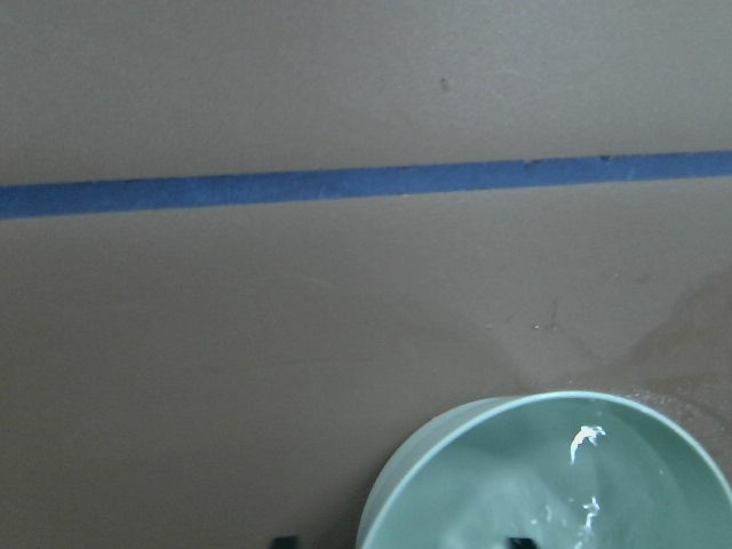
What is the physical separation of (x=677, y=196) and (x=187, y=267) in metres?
0.179

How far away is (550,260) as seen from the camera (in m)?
0.190

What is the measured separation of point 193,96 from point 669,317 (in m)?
0.185

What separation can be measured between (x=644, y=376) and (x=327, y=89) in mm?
154

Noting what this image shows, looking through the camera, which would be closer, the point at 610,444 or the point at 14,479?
the point at 14,479

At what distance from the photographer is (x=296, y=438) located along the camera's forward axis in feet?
0.567

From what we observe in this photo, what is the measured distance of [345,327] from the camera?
6.94 inches

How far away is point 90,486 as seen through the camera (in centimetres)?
16.1

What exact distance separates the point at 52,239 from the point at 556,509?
7.29 inches

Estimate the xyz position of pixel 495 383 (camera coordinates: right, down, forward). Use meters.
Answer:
(0.045, 0.037, 0.186)

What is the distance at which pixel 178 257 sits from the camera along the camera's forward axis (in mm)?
167

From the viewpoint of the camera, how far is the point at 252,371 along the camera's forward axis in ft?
0.559

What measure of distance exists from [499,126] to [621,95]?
0.050 m

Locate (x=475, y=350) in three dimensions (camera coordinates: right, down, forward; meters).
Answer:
(0.038, 0.025, 0.184)

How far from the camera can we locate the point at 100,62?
0.535ft

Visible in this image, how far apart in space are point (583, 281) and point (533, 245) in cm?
2.4

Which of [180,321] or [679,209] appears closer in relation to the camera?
[180,321]

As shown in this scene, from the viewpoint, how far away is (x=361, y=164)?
0.178 meters

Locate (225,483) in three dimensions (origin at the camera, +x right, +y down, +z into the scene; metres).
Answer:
(-0.045, 0.065, 0.168)

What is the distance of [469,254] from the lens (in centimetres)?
18.4

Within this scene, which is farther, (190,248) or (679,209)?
(679,209)
